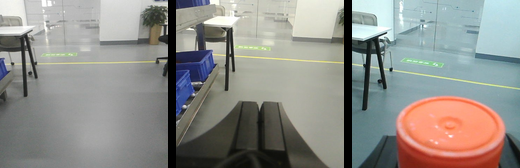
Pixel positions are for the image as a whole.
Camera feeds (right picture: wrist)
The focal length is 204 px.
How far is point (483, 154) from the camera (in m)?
0.07
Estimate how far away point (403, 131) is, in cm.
7.7
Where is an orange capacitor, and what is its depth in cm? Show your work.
Pixel: (450, 140)
Endpoints: (397, 147), (502, 147)
Size in pixels = 502 - 397 = 105 px
Actual size ≈ 4.0 cm
Depth = focal length × actual size / size in pixels = 204 × 4.0 / 105 = 7.8 cm
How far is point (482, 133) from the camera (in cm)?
7.9
